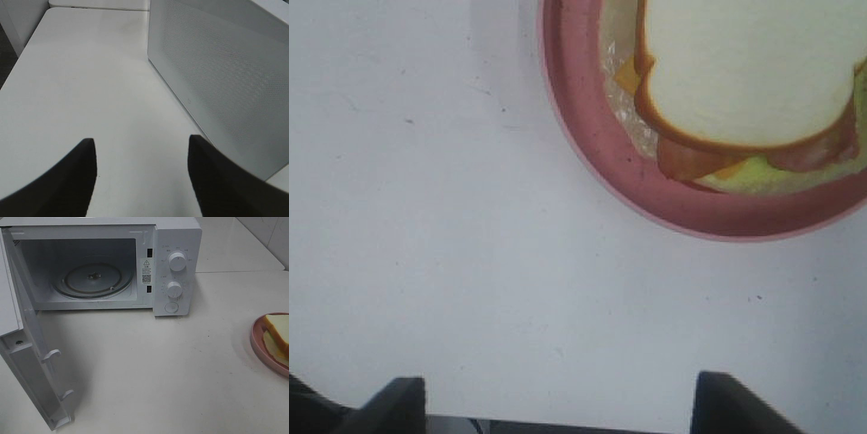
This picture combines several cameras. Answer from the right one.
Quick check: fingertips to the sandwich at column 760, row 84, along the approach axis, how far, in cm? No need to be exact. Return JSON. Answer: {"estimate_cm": 18}
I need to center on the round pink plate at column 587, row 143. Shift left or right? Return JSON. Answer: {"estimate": "right"}
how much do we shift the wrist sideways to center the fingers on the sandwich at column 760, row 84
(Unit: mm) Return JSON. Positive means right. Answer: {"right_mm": 95}
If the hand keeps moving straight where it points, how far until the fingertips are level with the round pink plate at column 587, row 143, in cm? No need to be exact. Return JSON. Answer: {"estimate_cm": 21}
